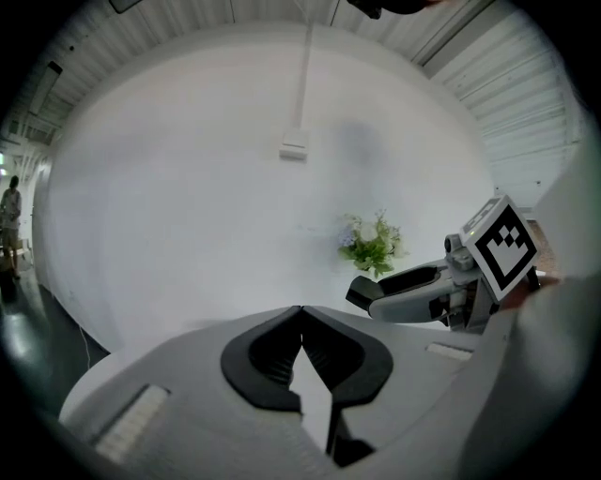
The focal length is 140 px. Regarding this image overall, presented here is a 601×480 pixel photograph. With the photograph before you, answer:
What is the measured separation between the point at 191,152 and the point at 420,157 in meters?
0.953

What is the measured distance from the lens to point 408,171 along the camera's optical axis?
1.584ft

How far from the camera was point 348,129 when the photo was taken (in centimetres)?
43.9

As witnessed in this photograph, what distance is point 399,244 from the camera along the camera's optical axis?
12.38 inches

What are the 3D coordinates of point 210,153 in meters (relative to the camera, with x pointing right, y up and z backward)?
(-0.296, 0.287, -0.386)

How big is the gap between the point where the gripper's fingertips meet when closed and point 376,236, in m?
0.261

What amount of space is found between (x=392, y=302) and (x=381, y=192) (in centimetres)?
46.8

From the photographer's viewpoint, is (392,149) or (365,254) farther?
(392,149)

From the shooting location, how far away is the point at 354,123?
0.439 metres

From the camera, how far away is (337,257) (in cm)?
46.1

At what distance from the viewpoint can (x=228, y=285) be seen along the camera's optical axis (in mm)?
419

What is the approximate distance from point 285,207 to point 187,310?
0.510 meters

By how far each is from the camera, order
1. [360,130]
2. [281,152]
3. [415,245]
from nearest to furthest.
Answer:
[281,152] < [360,130] < [415,245]

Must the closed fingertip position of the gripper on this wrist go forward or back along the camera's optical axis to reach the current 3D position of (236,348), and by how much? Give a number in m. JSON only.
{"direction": "back", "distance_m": 0.057}

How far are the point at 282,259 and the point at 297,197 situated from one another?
0.657 feet

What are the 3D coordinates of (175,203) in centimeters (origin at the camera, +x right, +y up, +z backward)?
(-41.9, 11.8, -38.1)

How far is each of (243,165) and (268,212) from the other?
0.572 ft

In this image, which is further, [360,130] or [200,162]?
[360,130]

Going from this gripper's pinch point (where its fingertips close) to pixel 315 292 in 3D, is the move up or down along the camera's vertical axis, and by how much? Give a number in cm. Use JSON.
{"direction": "down", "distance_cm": 13.0}

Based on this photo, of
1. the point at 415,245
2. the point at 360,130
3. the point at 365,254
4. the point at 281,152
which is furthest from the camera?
the point at 415,245

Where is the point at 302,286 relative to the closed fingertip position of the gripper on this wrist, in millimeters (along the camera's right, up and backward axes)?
(3, -104, -341)

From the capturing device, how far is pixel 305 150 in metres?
0.385

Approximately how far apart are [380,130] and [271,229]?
59.6 cm

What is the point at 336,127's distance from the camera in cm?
43.2

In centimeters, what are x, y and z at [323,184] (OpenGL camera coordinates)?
(7.9, 17.9, -44.1)

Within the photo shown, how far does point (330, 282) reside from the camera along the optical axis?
1.519 ft

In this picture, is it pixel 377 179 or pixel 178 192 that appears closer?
pixel 178 192
